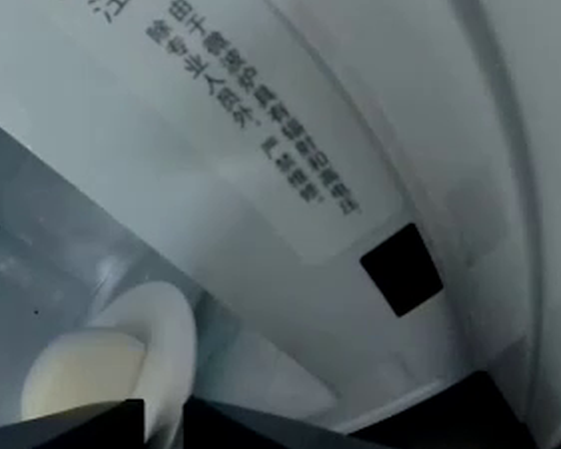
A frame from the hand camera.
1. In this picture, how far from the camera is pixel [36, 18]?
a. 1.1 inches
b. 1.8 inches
a.
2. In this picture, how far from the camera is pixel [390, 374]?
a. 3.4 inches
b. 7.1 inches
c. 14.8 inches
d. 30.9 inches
a.
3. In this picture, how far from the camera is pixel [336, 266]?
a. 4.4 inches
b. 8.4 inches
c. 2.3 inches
c.
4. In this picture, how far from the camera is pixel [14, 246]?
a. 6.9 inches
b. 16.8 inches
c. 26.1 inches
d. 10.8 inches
d.
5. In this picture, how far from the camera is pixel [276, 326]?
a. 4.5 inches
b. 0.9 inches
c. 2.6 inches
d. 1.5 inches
c.
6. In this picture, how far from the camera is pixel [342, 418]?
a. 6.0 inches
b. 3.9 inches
b.
